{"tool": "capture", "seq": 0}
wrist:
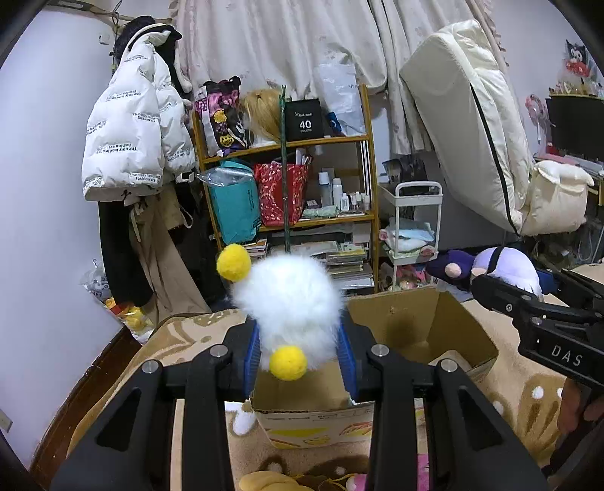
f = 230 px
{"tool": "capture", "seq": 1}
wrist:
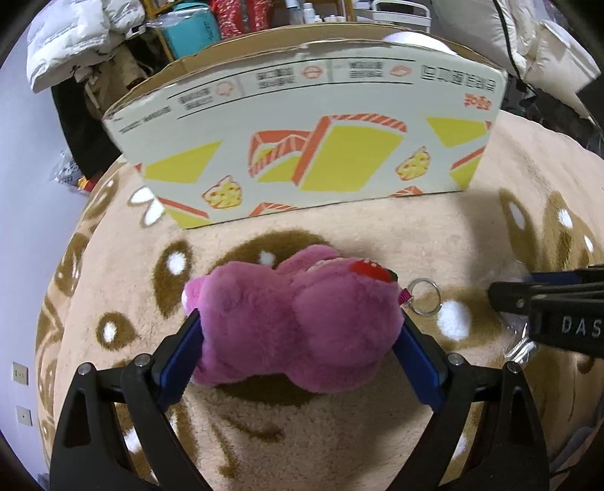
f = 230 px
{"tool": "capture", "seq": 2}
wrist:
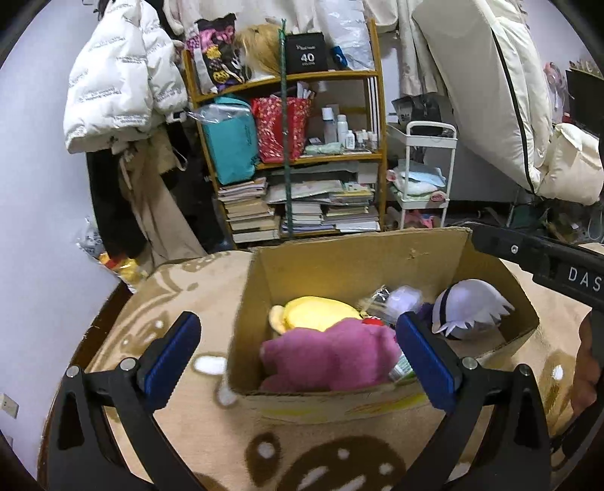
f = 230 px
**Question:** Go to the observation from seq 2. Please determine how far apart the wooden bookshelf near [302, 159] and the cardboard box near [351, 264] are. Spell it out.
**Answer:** Six hundred eighty-three millimetres

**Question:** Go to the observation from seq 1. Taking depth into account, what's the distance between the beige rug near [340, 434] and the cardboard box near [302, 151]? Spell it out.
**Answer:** One hundred fifty-seven millimetres

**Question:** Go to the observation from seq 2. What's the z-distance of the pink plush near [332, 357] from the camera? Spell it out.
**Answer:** One hundred forty-five millimetres

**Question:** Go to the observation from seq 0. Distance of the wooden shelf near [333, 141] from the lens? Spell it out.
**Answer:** Eight hundred ten millimetres

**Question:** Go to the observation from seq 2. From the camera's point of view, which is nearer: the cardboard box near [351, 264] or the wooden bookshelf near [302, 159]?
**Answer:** The cardboard box

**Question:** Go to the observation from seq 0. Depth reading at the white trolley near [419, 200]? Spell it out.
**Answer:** Seven hundred thirty millimetres

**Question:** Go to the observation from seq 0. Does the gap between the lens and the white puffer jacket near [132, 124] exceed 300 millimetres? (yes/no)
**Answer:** Yes

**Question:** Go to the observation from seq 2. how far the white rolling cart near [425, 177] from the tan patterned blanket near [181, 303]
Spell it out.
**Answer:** Eight hundred thirty-nine millimetres

